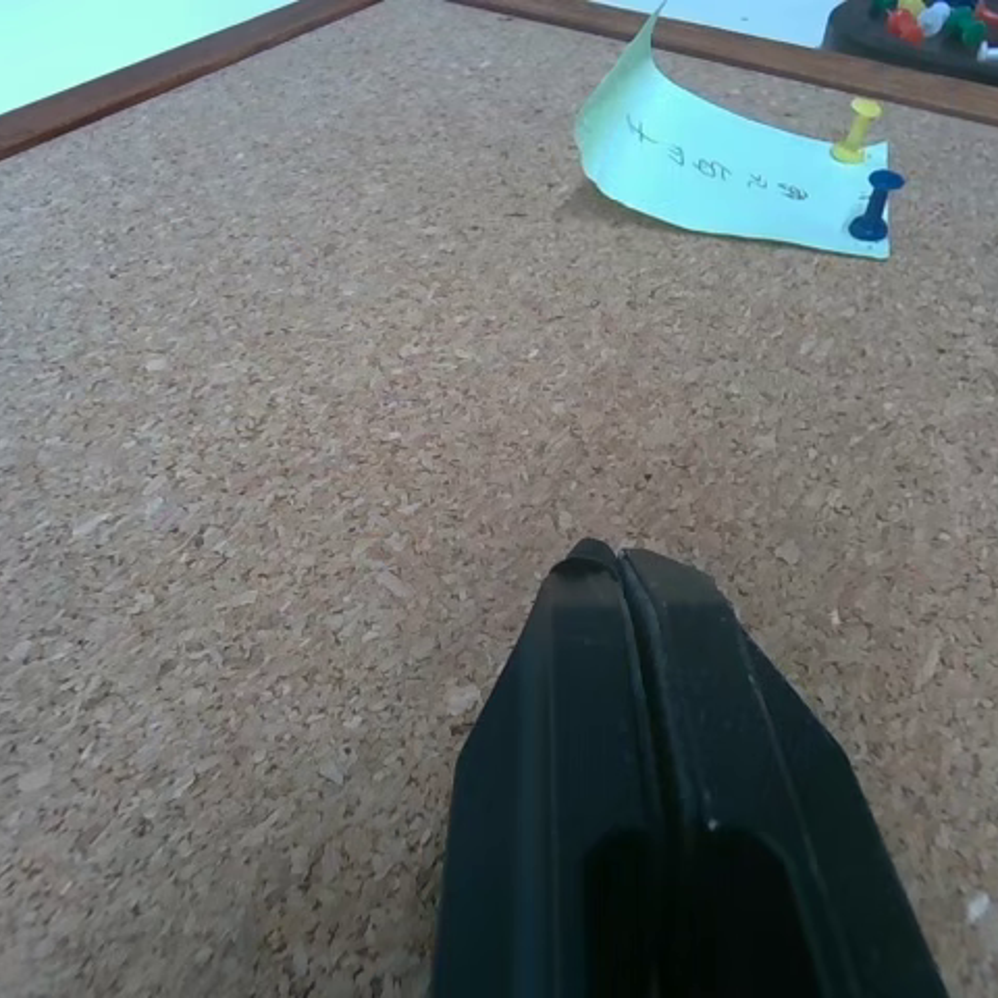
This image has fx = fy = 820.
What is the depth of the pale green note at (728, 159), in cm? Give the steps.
Real size ≈ 7.2 cm
Edges: (599, 87), (889, 249)
Size in the image = √((889 − 599)² + (249 − 87)²) = 332 px
Distance = focal length × real size / size in the image = 820 × 7.2 / 332 = 17.8 cm
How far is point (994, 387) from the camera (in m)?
0.137
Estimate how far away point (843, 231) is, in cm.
16.9
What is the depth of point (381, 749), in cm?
9.4
